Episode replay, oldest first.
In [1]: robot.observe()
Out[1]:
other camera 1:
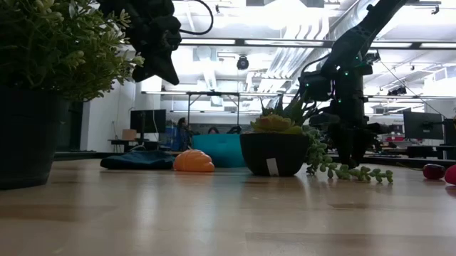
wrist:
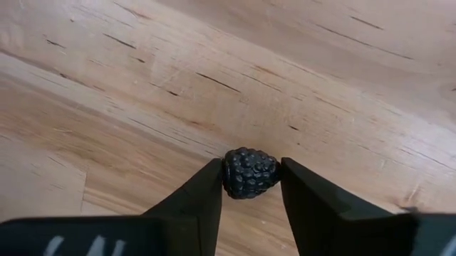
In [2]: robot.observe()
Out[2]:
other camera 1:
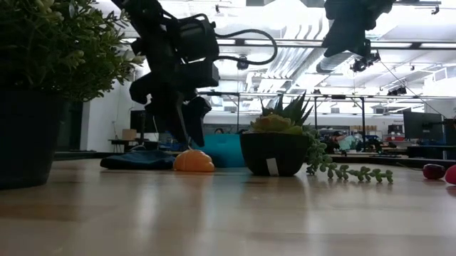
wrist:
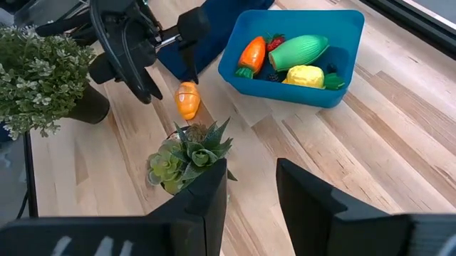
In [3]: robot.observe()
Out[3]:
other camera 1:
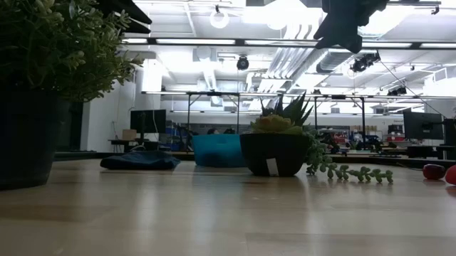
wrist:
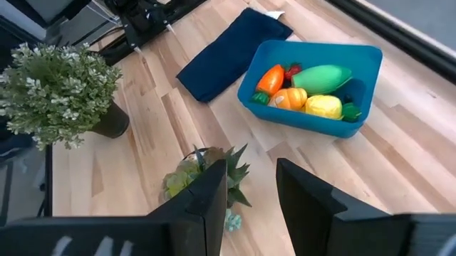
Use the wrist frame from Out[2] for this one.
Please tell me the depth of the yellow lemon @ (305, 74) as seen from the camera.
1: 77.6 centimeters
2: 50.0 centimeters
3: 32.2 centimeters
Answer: 3
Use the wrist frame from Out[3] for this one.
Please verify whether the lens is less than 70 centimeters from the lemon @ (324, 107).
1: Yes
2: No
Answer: 1
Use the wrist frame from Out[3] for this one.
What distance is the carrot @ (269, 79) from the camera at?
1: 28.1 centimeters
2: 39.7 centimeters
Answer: 2
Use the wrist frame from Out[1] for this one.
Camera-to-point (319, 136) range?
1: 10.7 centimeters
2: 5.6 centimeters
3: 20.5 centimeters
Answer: 1
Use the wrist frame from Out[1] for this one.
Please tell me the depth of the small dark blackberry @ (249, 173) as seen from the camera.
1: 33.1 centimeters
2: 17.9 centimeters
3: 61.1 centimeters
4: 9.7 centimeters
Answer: 4
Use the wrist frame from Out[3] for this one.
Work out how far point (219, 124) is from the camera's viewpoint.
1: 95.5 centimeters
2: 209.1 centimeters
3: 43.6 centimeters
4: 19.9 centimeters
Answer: 3
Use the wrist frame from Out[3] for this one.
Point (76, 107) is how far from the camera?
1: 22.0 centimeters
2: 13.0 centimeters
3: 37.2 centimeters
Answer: 3
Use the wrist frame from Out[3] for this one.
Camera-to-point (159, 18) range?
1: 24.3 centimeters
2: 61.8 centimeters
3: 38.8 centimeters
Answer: 2
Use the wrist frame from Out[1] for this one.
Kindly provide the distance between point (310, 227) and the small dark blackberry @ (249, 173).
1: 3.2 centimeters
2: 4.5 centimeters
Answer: 1
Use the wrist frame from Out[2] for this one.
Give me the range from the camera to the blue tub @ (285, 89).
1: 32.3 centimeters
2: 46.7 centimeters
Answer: 1
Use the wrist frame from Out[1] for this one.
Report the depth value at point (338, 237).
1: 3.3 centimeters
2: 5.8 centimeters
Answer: 2
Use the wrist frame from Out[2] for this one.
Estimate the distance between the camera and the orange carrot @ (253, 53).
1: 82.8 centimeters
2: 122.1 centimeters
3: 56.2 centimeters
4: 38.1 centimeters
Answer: 4
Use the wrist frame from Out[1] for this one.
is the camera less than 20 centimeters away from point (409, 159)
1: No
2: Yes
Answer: 2
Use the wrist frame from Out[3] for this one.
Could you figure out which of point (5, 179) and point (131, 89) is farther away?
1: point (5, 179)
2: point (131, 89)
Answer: 1
